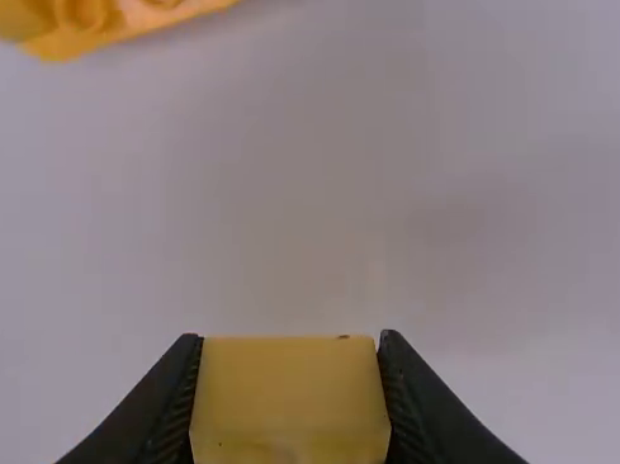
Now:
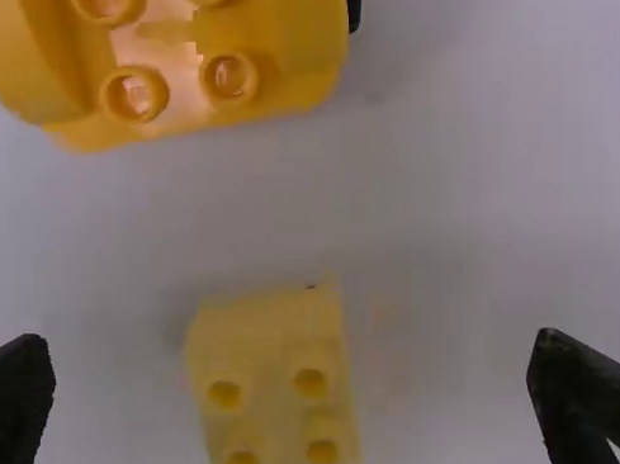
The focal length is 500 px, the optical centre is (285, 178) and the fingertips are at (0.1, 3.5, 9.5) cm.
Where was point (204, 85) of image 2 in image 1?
out of view
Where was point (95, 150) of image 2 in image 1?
[62, 59]
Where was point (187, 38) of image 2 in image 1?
out of view
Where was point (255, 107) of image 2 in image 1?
[186, 10]
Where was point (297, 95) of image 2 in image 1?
out of view
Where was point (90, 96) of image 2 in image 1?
[50, 14]
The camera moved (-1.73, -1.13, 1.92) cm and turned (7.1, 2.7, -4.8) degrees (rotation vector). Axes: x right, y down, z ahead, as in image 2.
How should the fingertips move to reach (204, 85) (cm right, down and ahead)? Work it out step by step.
In image 1: out of view, so can't triangulate
Depth by eye ~ 7.9 cm
Right of the camera = (x - centre x) * depth / focal length = (204 - 285) * 7.9 / 500 = -1.3 cm
Down from the camera = (y - centre y) * depth / focal length = (85 - 178) * 7.9 / 500 = -1.5 cm
From the fingertips = (right, down, depth) - fingertips = (-1.3, -1.5, 7.9) - (0.1, 3.5, 9.5) = (-1.4, -5.0, -1.6) cm
Would the fingertips close on that exact spot? no
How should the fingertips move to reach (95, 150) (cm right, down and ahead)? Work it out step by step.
In image 1: (62, 59)
Lens distortion: small
With the camera's turn undone = (62, 59) rotated by (-7.1, -2.7, 4.8) degrees = (47, 102)
Shift in x = 47 - 95 = -48 px
Pixels from centre = 47 - 285 = -238 px
Depth = (focal length * move right - pixels from centre * move ahead) / shift = (500 * (-1.73) - (-238) * 1.92) / (-48) = (-865 - (-456.96)) / (-48) = -408.04 / (-48) = 8.5 cm
Right of the camera = (x - centre x) * depth / focal length = (95 - 285) * 8.5 / 500 = -3.2 cm
Down from the camera = (y - centre y) * depth / focal length = (150 - 178) * 8.5 / 500 = -0.5 cm
From the fingertips = (right, down, depth) - fingertips = (-3.2, -0.5, 8.5) - (0.1, 3.5, 9.5) = (-3.3, -4.0, -1.0) cm
Would the fingertips close on that exact spot? no
